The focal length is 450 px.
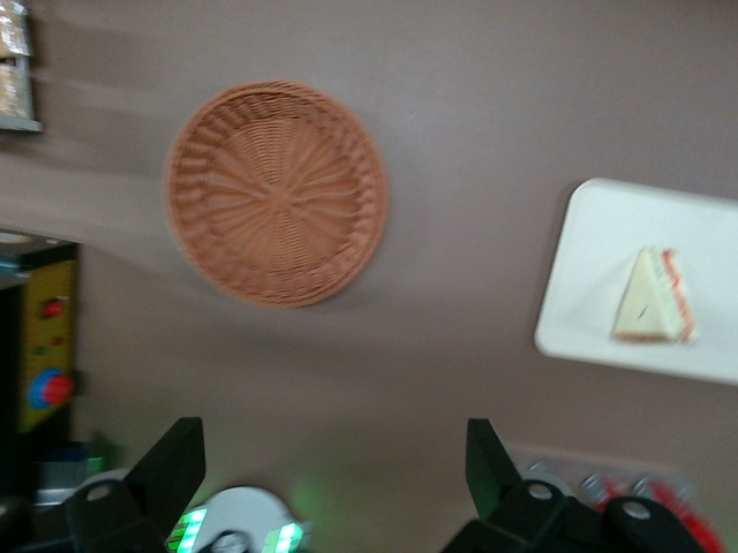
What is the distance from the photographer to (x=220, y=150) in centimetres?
60.8

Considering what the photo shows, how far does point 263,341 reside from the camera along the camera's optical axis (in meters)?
0.687

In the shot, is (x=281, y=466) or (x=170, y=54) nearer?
(x=170, y=54)

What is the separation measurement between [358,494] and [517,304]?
410 mm

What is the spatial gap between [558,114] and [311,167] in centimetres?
34.7

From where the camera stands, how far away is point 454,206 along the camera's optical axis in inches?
25.24

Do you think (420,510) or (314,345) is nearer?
(314,345)

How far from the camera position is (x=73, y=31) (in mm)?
589

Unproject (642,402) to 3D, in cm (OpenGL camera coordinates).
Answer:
(43.3, -19.2, -71.0)

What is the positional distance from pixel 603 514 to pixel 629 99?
2.175ft

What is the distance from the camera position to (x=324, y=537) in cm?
76.6

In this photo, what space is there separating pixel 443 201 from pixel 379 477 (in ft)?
1.510

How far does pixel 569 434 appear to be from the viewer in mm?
722

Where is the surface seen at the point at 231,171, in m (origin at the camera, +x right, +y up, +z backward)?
(-0.195, 0.154, -0.616)

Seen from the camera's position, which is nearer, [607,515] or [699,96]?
[607,515]

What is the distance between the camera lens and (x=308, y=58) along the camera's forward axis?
1.955 feet

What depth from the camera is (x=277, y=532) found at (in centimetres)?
71.1
